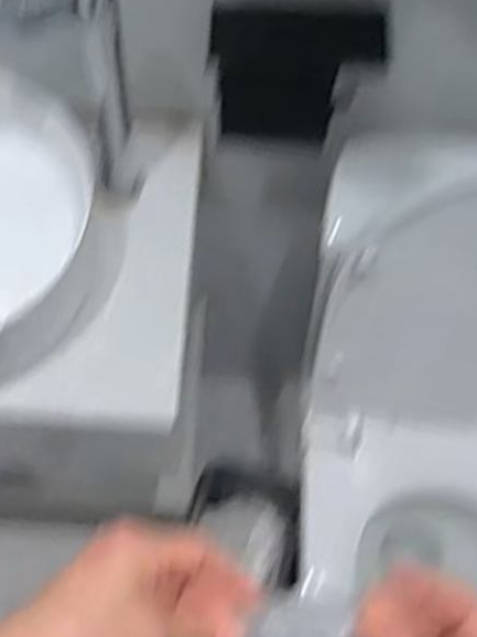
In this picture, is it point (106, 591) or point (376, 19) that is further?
point (376, 19)

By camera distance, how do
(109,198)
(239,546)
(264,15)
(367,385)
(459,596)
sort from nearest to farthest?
(459,596)
(264,15)
(109,198)
(367,385)
(239,546)

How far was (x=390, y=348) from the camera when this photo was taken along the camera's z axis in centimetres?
106.1

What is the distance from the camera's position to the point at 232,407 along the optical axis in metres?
1.472

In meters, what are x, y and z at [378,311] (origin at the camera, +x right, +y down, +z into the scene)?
(0.165, -0.007, 1.025)

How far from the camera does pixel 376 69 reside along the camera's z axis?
34.13 inches

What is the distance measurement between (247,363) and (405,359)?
434 mm

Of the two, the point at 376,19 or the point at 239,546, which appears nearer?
the point at 376,19

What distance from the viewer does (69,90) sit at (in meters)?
0.887

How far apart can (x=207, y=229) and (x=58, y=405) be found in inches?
18.80

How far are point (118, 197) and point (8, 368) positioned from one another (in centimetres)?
23.8

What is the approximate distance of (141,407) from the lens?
33.04 inches

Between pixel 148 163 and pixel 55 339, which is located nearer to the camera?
pixel 55 339

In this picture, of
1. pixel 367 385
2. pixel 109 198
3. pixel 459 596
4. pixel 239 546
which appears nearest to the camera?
pixel 459 596

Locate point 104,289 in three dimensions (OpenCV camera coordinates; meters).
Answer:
(-0.143, -0.030, 0.899)

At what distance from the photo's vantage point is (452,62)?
0.900m

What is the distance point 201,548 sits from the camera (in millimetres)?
435

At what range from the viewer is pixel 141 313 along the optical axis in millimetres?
888

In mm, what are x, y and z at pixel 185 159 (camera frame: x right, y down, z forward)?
(-61, -181, 984)

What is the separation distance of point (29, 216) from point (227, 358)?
0.602 m

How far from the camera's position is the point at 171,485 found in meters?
1.178

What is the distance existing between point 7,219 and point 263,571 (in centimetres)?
67.3

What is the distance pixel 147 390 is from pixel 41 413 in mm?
107
